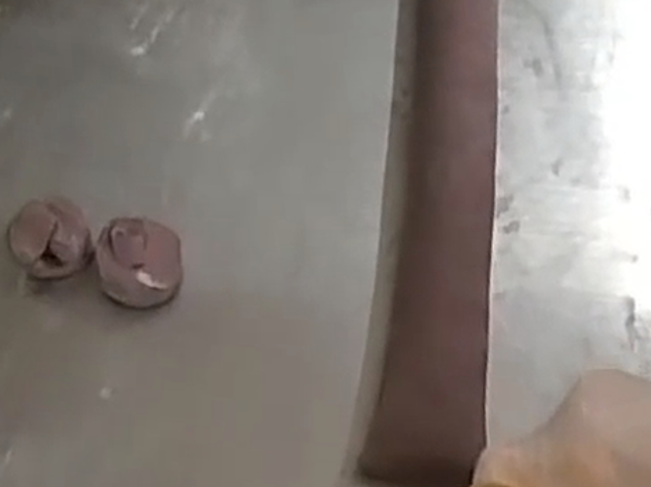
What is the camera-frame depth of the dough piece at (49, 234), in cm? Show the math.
Opposite edges: (6, 239), (92, 239)
Actual span across the view ≈ 5.5 cm
Span in the image = 92 − 6 = 86 px
Focal length ≈ 970 px
Depth = focal length × actual span ÷ span in the image = 970 × 5.5 ÷ 86 = 62.0 cm
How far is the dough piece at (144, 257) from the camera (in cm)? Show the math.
Opposite edges: (138, 217), (138, 309)
Actual span across the view ≈ 5.9 cm
Span in the image = 309 − 217 = 92 px
Depth = focal length × actual span ÷ span in the image = 970 × 5.9 ÷ 92 = 62.2 cm
